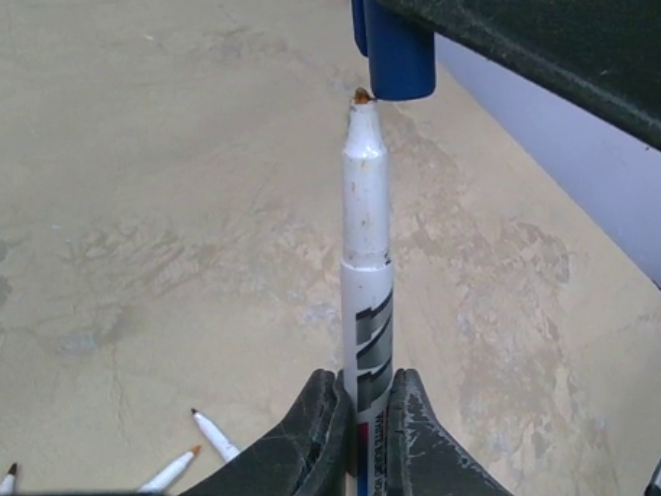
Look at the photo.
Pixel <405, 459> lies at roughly 9 centimetres from the camera.
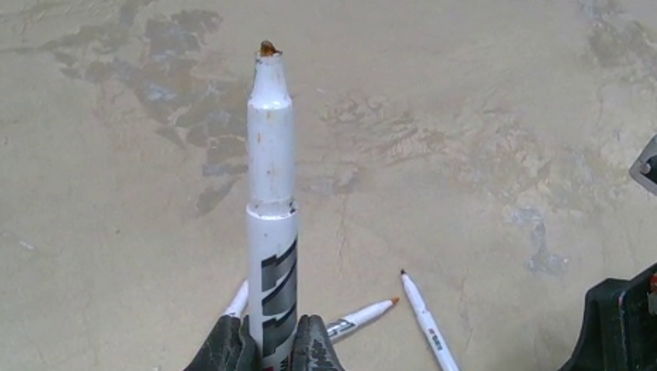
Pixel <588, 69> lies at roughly 56 centimetres from the camera.
